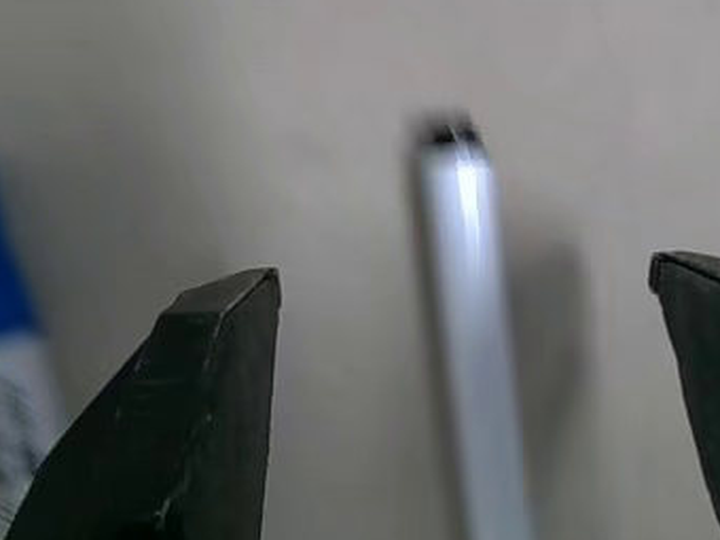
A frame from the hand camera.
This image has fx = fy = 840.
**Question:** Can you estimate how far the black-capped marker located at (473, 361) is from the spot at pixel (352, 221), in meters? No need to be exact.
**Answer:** Taking depth into account, the spot at pixel (352, 221) and the black-capped marker located at (473, 361) are 0.03m apart.

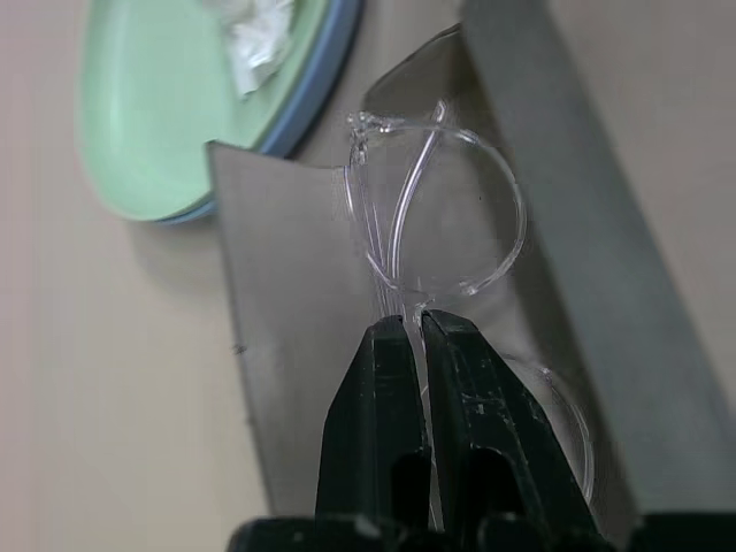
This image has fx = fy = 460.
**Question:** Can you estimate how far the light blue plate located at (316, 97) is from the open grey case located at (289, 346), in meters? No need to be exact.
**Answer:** Taking depth into account, the open grey case located at (289, 346) and the light blue plate located at (316, 97) are 0.09m apart.

